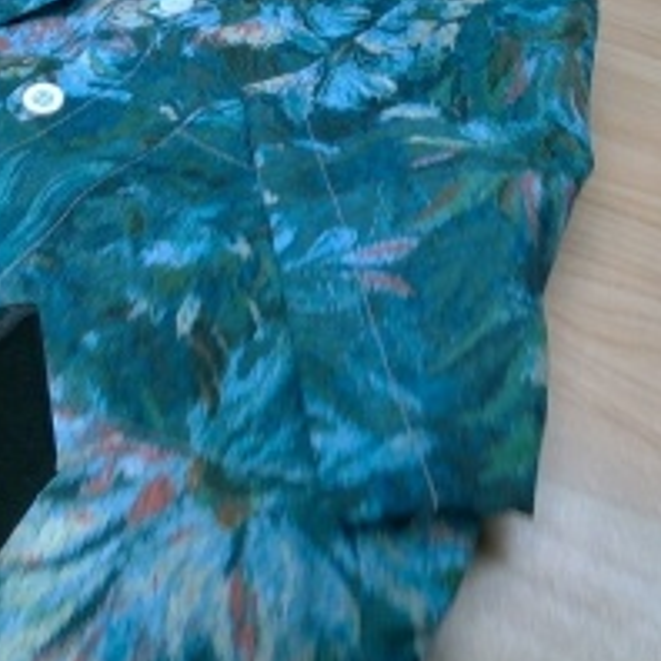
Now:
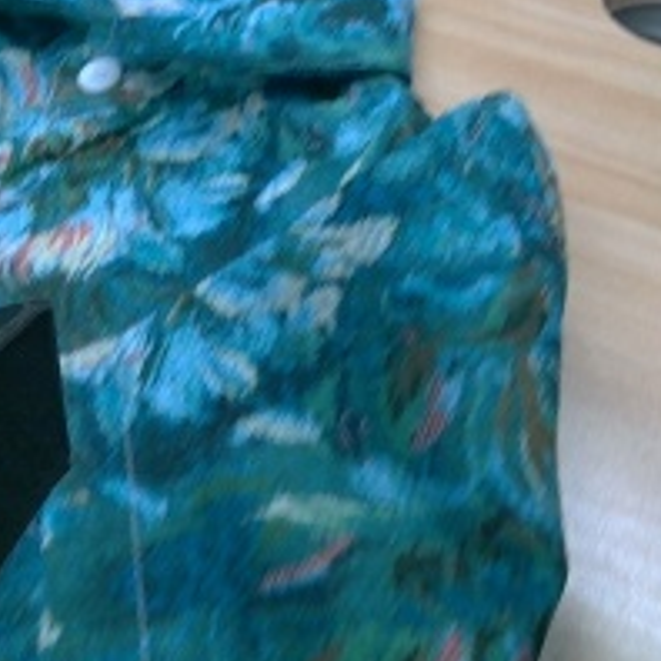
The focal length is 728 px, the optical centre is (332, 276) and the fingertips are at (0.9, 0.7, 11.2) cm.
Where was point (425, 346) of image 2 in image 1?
[515, 42]
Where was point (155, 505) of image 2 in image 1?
[331, 149]
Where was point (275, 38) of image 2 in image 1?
out of view
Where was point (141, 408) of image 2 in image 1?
[315, 107]
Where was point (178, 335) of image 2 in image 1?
[341, 68]
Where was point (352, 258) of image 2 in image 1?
[469, 3]
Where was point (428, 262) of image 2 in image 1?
out of view
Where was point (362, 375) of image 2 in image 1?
[471, 70]
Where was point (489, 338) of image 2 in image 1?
[553, 38]
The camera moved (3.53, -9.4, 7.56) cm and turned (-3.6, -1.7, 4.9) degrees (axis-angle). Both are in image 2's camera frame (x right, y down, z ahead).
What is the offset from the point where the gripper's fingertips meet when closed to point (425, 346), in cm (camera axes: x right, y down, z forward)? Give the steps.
Same point in image 1: (515, 42)
Lens distortion: small
Without the rotation = (515, 42) rotated by (3.6, 1.7, -4.9) degrees = (519, -28)
Parallax in y = -28 - 346 = -374 px
Pixels from centre = -28 - 276 = -304 px
Depth = (focal length × move down - pixels from centre × move ahead) / parallax = (728 × (-9.4) - (-304) × 7.56) / (-374) = (-6843.2 - (-2298.24)) / (-374) = -4544.96 / (-374) = 12.2 cm
Right of the camera = (x - centre x) × depth / focal length = (425 - 332) × 12.2 / 728 = 1.6 cm
Down from the camera = (y - centre y) × depth / focal length = (346 - 276) × 12.2 / 728 = 1.2 cm
Offset = (right, down, depth) - fingertips = (1.6, 1.2, 12.2) - (0.9, 0.7, 11.2) = (0.7, 0.5, 1.0) cm
Between the fingers? maybe
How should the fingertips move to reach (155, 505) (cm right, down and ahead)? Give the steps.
Same point in image 1: (331, 149)
Lens distortion: small
Without the rotation = (331, 149) rotated by (3.6, 1.7, -4.9) degrees = (340, 101)
Parallax in y = 101 - 505 = -404 px
Pixels from centre = 101 - 276 = -175 px
Depth = (focal length × move down - pixels from centre × move ahead) / parallax = (728 × (-9.4) - (-175) × 7.56) / (-404) = (-6843.2 - (-1323)) / (-404) = -5520.2 / (-404) = 13.7 cm
Right of the camera = (x - centre x) × depth / focal length = (155 - 332) × 13.7 / 728 = -3.3 cm
Down from the camera = (y - centre y) × depth / focal length = (505 - 276) × 13.7 / 728 = 4.3 cm
Offset = (right, down, depth) - fingertips = (-3.3, 4.3, 13.7) - (0.9, 0.7, 11.2) = (-4.2, 3.6, 2.5) cm
Between the fingers? no
